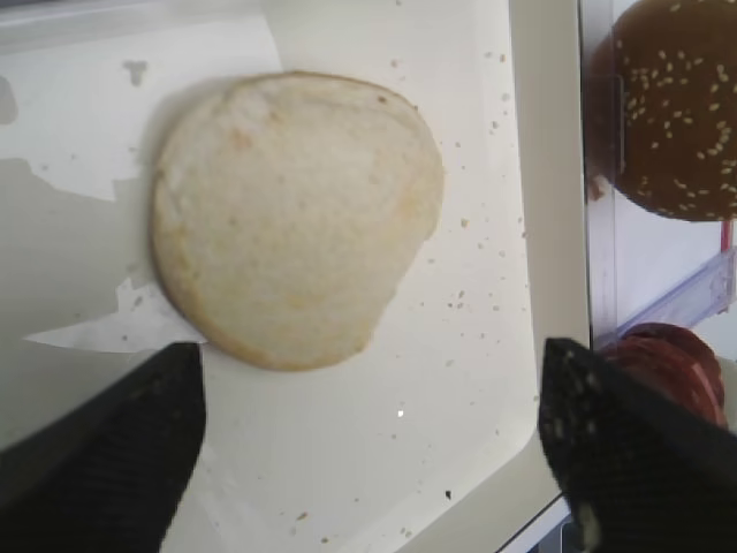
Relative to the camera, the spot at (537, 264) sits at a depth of 249 mm.
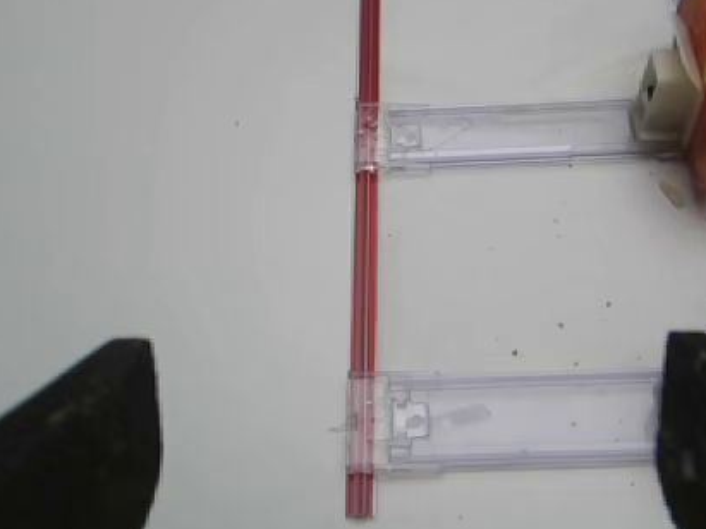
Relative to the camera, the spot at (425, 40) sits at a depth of 430 mm.
